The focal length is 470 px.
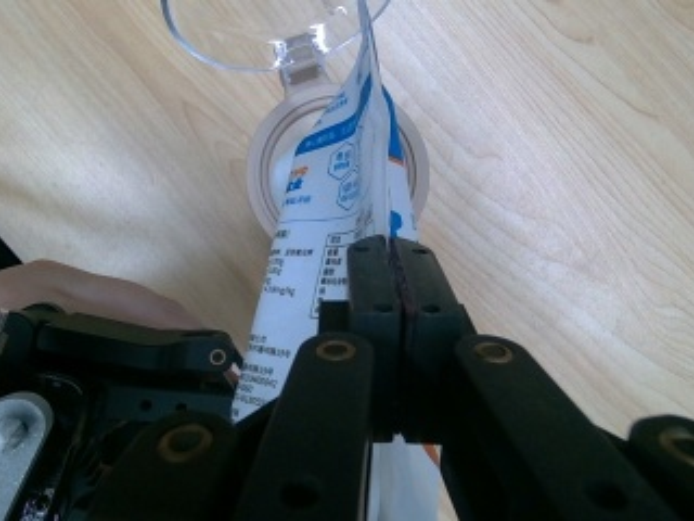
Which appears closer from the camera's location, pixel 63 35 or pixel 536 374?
pixel 536 374

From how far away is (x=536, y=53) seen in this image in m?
0.299

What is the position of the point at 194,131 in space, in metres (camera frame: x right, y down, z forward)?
(-0.094, -0.080, 0.291)

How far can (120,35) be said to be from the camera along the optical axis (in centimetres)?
28.8

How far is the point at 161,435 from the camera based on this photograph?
5.7 centimetres

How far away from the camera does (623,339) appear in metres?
0.305

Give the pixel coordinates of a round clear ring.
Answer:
[261,174]

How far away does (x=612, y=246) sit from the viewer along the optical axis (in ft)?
0.997

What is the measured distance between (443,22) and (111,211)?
0.238m

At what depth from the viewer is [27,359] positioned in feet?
0.420

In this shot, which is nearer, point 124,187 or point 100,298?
point 100,298

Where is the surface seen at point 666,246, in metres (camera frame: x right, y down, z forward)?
(0.208, -0.009, 0.306)

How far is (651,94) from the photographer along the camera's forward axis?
11.94 inches

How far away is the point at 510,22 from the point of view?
0.979ft

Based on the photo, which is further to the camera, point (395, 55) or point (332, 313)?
point (395, 55)

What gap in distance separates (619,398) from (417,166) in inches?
8.71

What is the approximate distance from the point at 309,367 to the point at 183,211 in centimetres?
24.6

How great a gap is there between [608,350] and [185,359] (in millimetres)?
274
